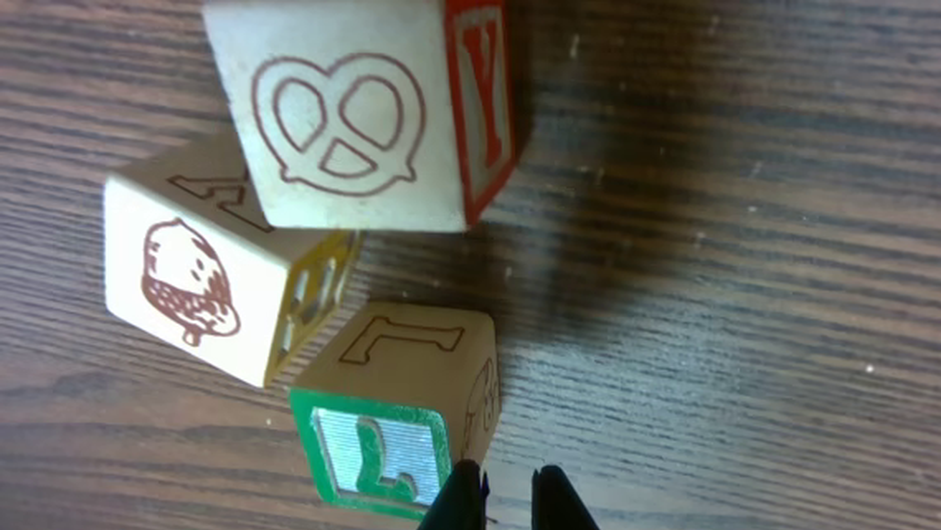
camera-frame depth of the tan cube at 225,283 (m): 0.083
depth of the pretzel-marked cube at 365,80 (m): 0.062
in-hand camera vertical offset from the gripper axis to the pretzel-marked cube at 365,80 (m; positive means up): 0.068
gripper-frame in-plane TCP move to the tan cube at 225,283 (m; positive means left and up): [0.046, 0.038]
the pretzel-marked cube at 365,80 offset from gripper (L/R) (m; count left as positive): 0.018
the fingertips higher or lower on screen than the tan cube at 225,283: lower
